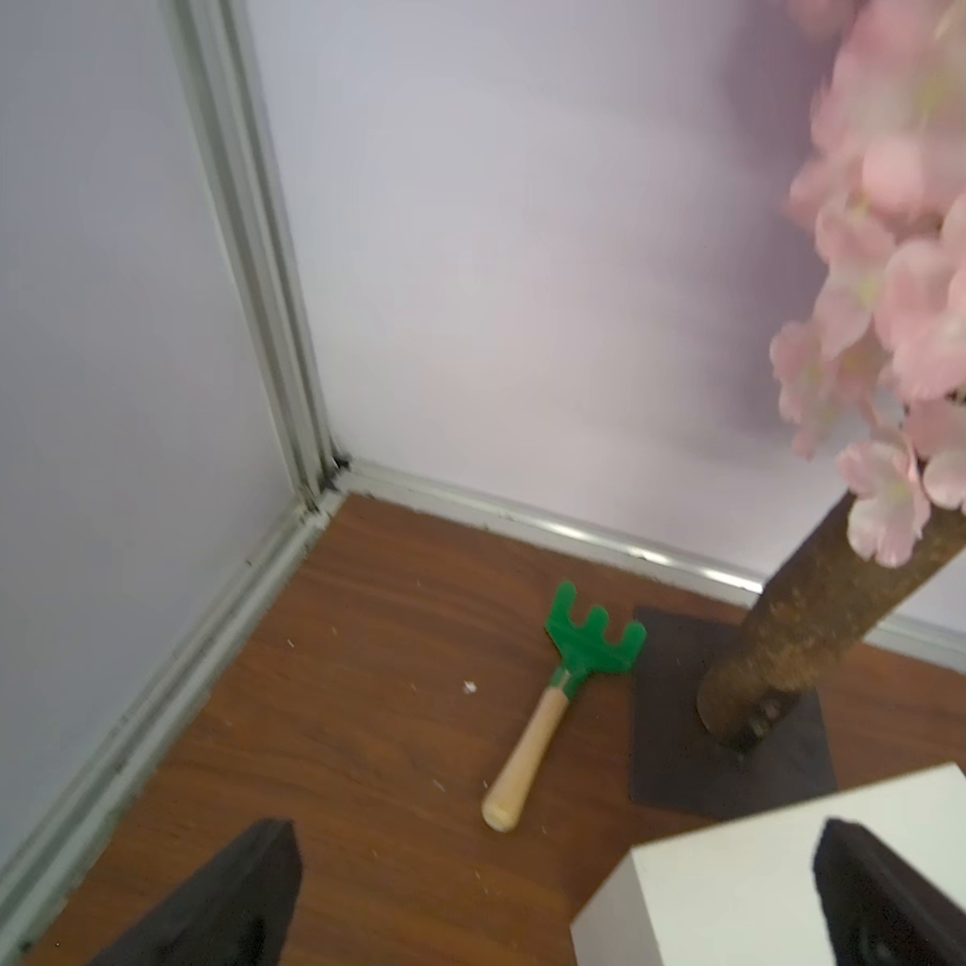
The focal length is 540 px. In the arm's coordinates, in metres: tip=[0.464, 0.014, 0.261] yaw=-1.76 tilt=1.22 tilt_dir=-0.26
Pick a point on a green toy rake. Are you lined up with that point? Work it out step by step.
Green toy rake: pixel (591, 647)
Going straight down, the gripper lands: below the picture
Error right in the picture ~ 0.076 m
Error up in the picture ~ 0.178 m
Picture right, in the arm's axes = (cos(yaw), sin(yaw)) = (cos(-1.76), sin(-1.76)) = (-0.188, -0.982)
Picture up, in the arm's axes = (-sin(yaw), cos(yaw)) = (0.982, -0.188)
Move = error right * picture right + error up * picture up = 0.076 * (-0.188, -0.982) + 0.178 * (0.982, -0.188) = (0.161, -0.108) m
Target = tip + move = (0.464, 0.014) + (0.161, -0.108) = (0.625, -0.094) m
Distance to move = sqrt(0.161**2 + (-0.108)**2) = 0.194 m
Lined up (within 0.02 m)? 0.194 >= 0.02, so no
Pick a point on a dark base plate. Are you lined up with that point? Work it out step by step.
Dark base plate: pixel (680, 752)
Going straight down, the gripper lands: below the picture
Error right in the picture ~ 0.135 m
Error up in the picture ~ 0.111 m
Picture right, in the arm's axes = (cos(yaw), sin(yaw)) = (cos(-1.76), sin(-1.76)) = (-0.188, -0.982)
Picture up, in the arm's axes = (-sin(yaw), cos(yaw)) = (0.982, -0.188)
Move = error right * picture right + error up * picture up = 0.135 * (-0.188, -0.982) + 0.111 * (0.982, -0.188) = (0.084, -0.153) m
Target = tip + move = (0.464, 0.014) + (0.084, -0.153) = (0.548, -0.139) m
Distance to move = sqrt(0.084**2 + (-0.153)**2) = 0.175 m
Lined up (within 0.02 m)? 0.175 >= 0.02, so no
